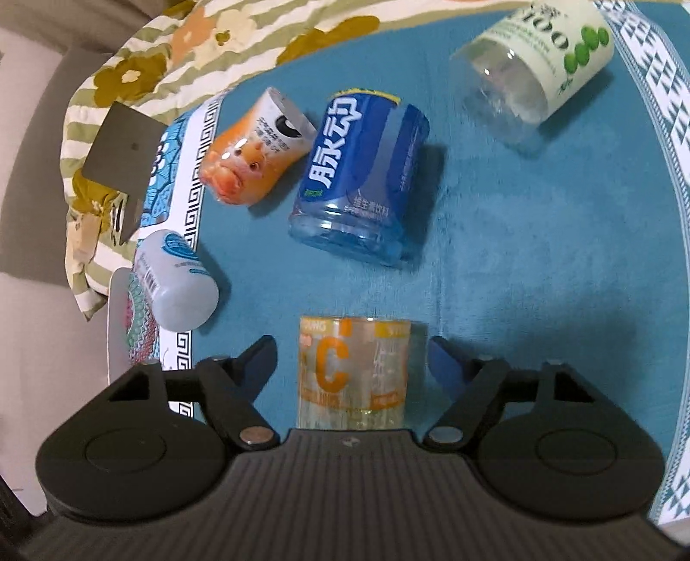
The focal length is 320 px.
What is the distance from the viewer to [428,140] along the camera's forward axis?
0.644ft

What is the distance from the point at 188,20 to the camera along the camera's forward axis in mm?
831

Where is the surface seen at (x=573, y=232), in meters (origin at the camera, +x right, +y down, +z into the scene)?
(0.126, -0.018, 0.149)

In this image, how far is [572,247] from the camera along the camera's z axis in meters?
0.149

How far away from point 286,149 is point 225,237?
0.348ft

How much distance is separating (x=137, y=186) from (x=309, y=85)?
55.9 centimetres

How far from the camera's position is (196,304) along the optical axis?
23.4cm

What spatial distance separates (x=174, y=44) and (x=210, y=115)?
973 mm

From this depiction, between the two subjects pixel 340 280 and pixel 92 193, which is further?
pixel 92 193

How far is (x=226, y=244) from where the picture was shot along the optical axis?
266 millimetres

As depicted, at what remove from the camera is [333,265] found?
8.46 inches

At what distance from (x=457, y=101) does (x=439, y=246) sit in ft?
0.336

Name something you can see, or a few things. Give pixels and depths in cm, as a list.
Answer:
- cup (354, 373): 13.2 cm
- teal cloth (539, 259): 15.7 cm

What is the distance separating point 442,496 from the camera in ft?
0.131

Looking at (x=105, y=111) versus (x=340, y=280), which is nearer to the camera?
(x=340, y=280)

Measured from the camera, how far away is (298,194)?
16.5 centimetres

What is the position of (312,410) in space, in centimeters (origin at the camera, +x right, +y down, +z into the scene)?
(-1.7, 6.5, 13.3)

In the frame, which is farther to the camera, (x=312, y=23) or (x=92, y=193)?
(x=92, y=193)
